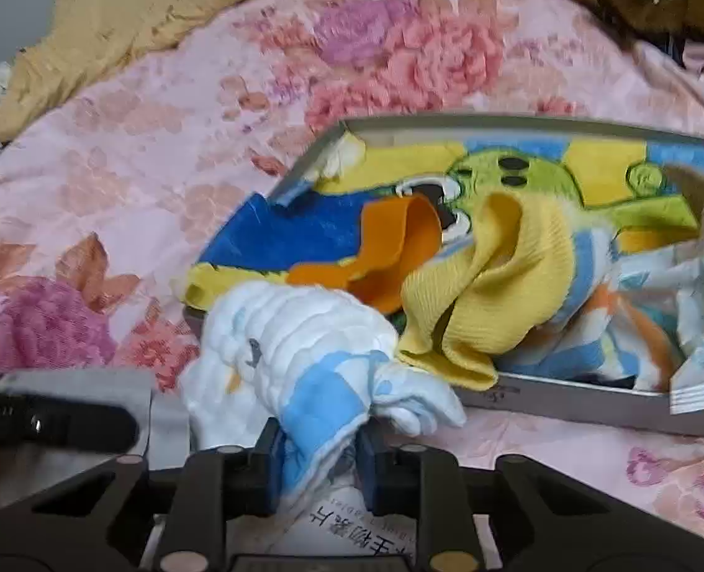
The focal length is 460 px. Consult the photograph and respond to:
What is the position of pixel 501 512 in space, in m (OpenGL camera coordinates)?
(0.030, -0.044, -0.079)

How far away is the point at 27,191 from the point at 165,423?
293mm

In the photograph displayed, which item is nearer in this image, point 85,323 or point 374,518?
point 374,518

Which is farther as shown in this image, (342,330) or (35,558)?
(342,330)

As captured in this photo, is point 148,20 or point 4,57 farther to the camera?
point 4,57

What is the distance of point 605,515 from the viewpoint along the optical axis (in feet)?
0.200

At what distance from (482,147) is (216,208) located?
0.220 meters

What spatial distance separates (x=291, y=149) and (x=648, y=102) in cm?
36.1

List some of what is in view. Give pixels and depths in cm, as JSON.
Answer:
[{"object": "shallow grey box", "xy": [562, 406], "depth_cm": 17.2}, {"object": "ribbed yellow cloth", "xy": [475, 292], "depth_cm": 14.8}, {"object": "orange cloth", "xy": [394, 248], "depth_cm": 23.7}]

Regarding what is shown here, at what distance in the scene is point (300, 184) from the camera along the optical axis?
34.1cm

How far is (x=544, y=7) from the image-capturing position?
1.534 feet

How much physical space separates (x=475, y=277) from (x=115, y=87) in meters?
0.528

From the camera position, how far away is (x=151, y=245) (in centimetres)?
30.1

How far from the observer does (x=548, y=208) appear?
14.1 cm

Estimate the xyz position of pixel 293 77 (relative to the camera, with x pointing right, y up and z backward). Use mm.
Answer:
(-63, 238, -485)

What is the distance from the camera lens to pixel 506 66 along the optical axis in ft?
1.450

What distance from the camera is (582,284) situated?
13.9 cm

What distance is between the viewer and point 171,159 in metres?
0.414
